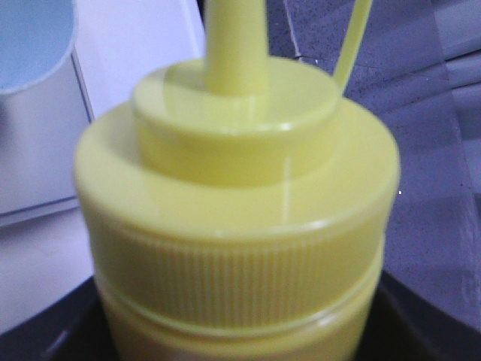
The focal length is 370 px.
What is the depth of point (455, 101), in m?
0.795
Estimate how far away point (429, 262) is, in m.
0.474
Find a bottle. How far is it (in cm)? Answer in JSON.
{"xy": [237, 186], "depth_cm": 5.9}
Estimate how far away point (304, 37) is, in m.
0.315
